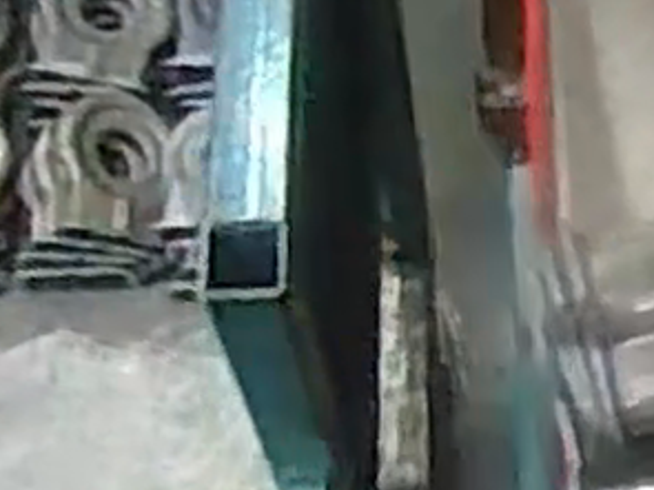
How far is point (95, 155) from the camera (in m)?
1.157
